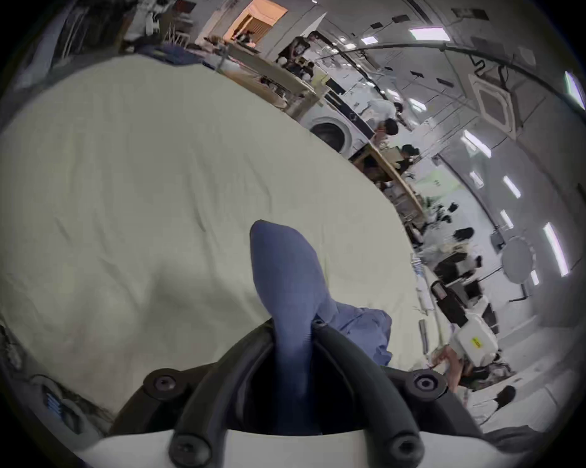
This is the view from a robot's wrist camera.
**The spot at pixel column 448, row 228 and the spot at pixel column 247, row 285: which is further from the camera?
[A] the spot at pixel column 247, row 285
[B] the spot at pixel column 448, row 228**
B

**The spot at pixel column 448, row 228 is how far from the spot at pixel column 407, row 228?
[A] 5 feet
[B] 10 feet**
A

**How far is the spot at pixel column 447, row 189 from where the picture was taken?
[A] 25 feet
[B] 12 feet**
B

**Answer this for the image: the spot at pixel column 382, row 173 closer to the camera than the spot at pixel column 407, row 228?
[A] No
[B] Yes**
B

**Along the viewing direction, how far away is the spot at pixel column 384, row 150?
[A] 6 feet
[B] 10 feet**
A

**Give the depth of the spot at pixel column 387, row 165 relative to the camera.
[A] 5 feet
[B] 3 feet
[C] 2 feet
[D] 1 foot**
A

**Please compute the straight-line distance between the spot at pixel column 387, row 165 and the spot at pixel column 247, row 285.
[A] 3 feet
[B] 6 feet**
B

